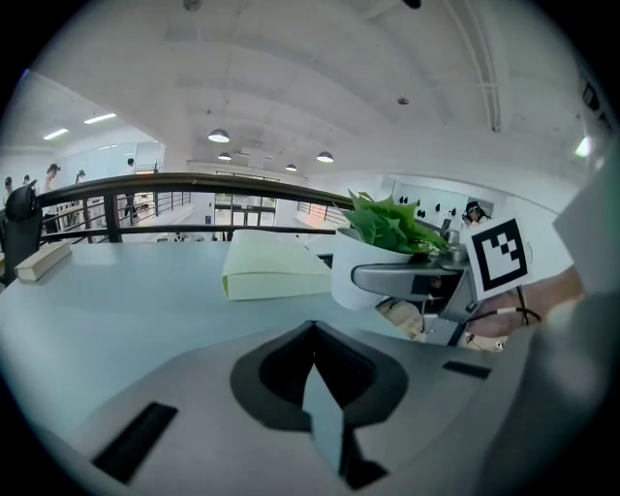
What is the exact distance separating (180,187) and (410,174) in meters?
4.297

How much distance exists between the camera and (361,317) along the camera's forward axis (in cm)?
28.3

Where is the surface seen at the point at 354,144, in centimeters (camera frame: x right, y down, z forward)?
(158.7, -358.9, 430.3)

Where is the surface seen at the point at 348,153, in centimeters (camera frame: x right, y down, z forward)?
(143.6, -340.5, 459.3)

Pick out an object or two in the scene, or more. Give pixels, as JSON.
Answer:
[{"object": "white pot", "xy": [352, 259]}]

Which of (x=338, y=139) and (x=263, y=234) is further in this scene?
(x=338, y=139)

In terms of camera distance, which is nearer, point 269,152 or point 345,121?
point 345,121

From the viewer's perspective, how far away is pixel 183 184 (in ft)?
1.492

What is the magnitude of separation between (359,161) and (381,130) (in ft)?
3.880

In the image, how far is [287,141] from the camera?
16.551 ft

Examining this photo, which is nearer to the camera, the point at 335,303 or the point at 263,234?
the point at 335,303

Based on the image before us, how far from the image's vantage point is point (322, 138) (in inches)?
177.03

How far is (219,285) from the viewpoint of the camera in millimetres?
301

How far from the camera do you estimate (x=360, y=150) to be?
4.129m

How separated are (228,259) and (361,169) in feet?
16.703

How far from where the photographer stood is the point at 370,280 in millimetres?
145

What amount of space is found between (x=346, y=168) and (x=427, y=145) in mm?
2801

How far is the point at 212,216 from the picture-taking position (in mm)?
6069
